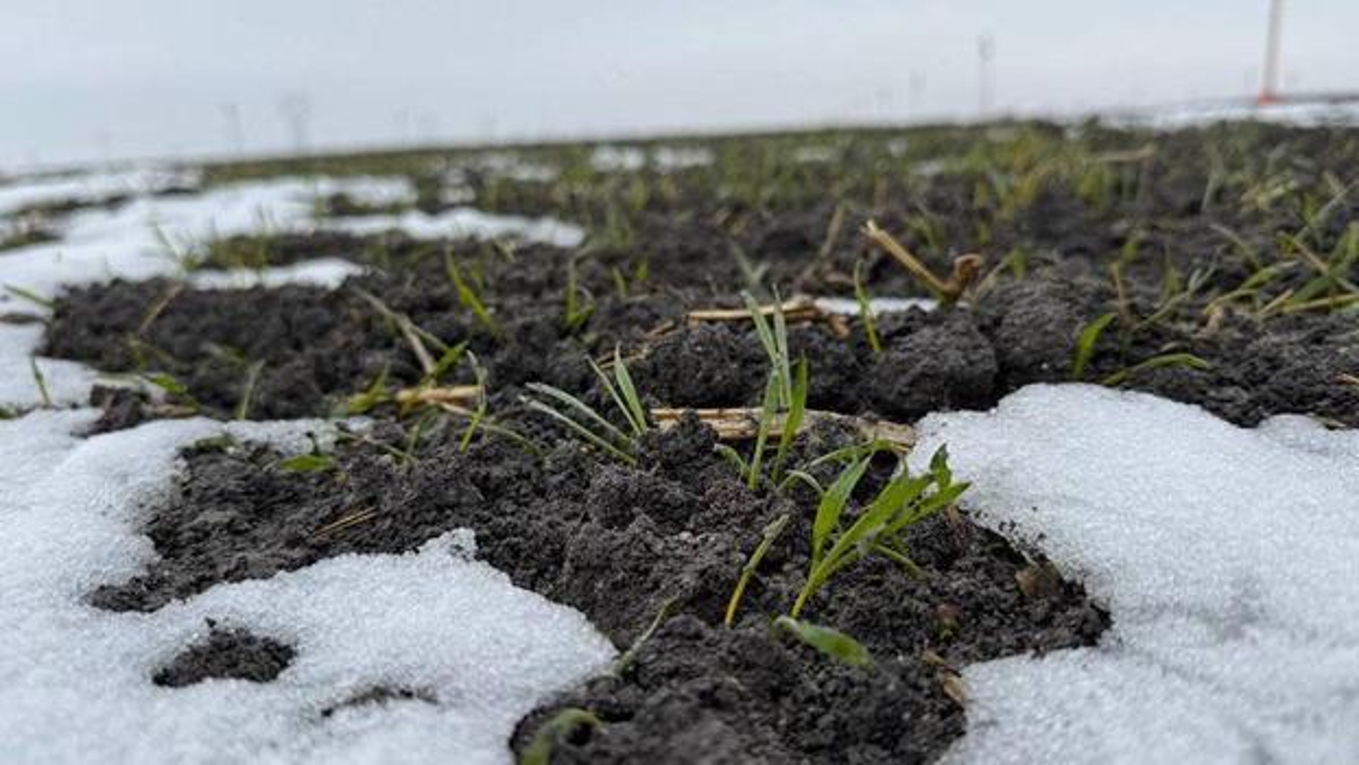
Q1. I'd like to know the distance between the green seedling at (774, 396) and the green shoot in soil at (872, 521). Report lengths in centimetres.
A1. about 9.5 centimetres

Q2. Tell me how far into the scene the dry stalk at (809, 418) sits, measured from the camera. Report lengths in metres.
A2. about 0.725 metres

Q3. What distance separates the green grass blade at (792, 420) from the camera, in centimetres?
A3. about 66.2 centimetres

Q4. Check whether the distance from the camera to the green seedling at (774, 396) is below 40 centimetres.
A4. no

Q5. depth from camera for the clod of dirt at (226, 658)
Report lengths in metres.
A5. about 0.596 metres

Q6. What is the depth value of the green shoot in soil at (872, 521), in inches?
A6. about 23.1 inches

